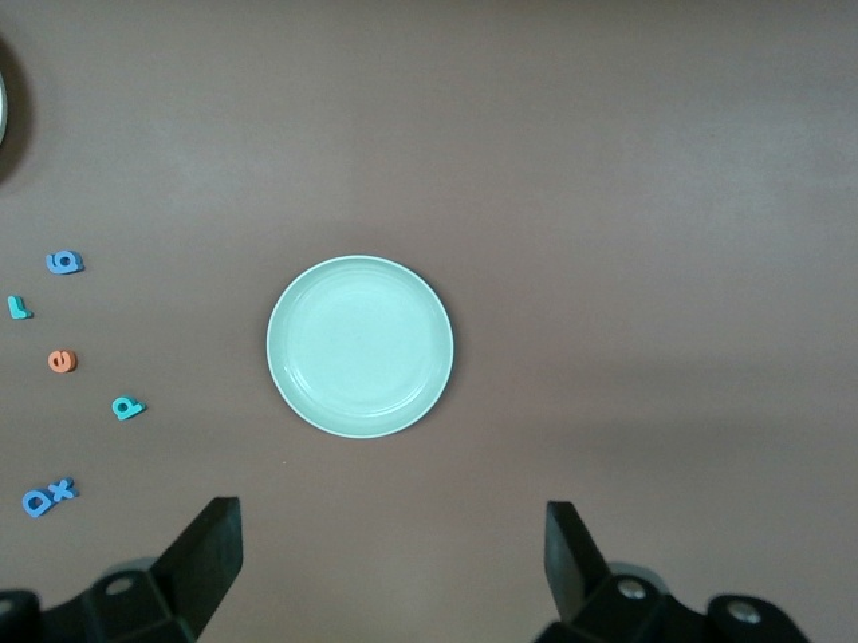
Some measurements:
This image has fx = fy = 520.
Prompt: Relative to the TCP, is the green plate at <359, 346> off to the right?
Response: No.

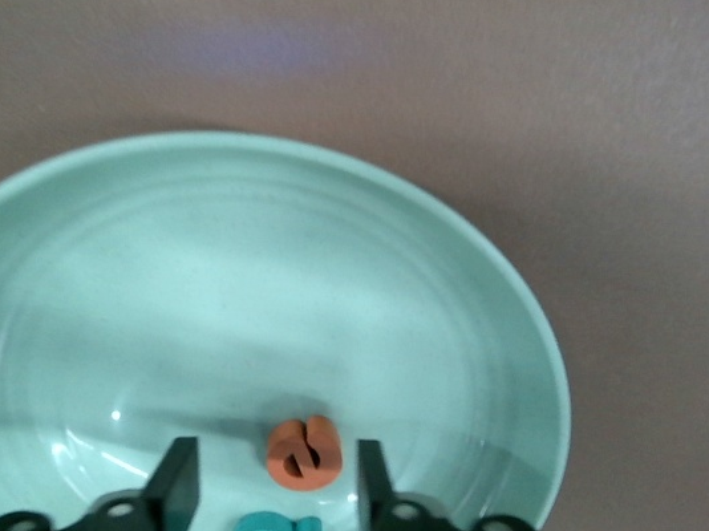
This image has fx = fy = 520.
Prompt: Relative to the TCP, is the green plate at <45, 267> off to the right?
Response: No.

